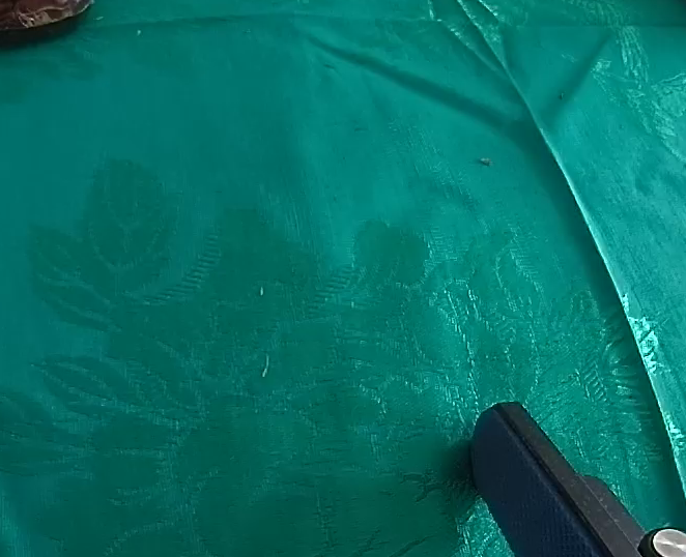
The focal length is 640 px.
how much further back is the spot at <595, 231> compared to the spot at <634, 401>
Answer in cm. Digits only.
2.4
how much deeper in the frame is the spot at <645, 41> than the green tablecloth @ <210, 183>
Answer in cm. Digits only.
7.0
Checking: how far is the spot at <325, 268> from my camera right now? Answer in cm. Digits only.
13.6
Ranking the spot at <405, 125> and the spot at <419, 504> by distance from the camera, which comes out farther?
spot at <405, 125>
